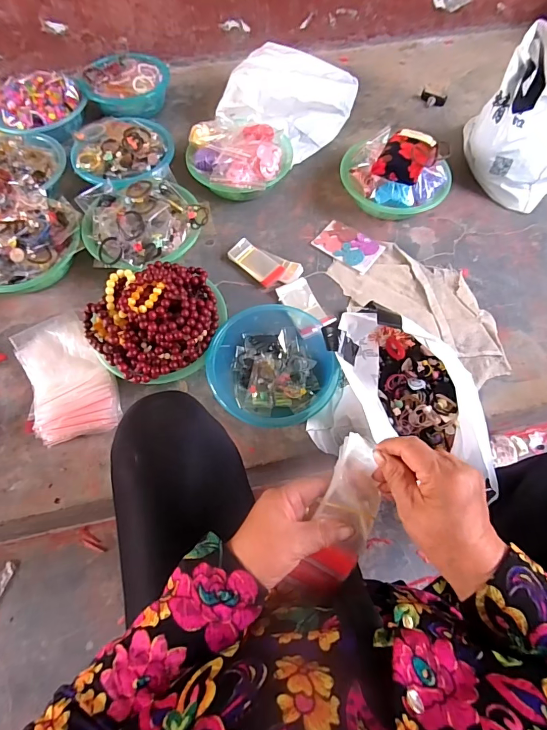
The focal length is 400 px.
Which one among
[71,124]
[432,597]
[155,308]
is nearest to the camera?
[432,597]

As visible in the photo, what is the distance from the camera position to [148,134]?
909 millimetres

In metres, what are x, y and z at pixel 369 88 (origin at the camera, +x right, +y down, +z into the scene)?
(0.279, -0.807, 1.175)

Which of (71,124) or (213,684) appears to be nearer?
(213,684)

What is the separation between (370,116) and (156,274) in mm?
817

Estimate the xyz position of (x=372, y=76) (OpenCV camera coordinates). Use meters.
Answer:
(0.294, -0.855, 1.196)

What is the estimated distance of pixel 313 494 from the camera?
357 mm

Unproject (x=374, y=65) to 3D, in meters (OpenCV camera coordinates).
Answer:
(0.309, -0.914, 1.229)

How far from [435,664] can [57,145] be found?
1.15m

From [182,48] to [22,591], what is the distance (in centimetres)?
142.1

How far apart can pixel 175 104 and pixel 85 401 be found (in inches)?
35.18

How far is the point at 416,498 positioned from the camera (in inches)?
12.49

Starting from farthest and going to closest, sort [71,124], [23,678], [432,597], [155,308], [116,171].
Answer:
[71,124]
[116,171]
[23,678]
[155,308]
[432,597]

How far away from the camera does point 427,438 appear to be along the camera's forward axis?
64.7cm

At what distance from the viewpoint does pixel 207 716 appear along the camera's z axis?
224mm

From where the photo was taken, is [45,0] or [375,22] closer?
[45,0]

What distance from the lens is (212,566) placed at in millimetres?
323

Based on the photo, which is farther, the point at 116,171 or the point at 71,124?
the point at 71,124

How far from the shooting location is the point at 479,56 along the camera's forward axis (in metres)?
1.25

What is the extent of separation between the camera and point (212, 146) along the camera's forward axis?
0.90m

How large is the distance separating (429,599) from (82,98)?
124.9 centimetres

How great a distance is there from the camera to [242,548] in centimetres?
32.6

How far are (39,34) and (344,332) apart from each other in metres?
1.19
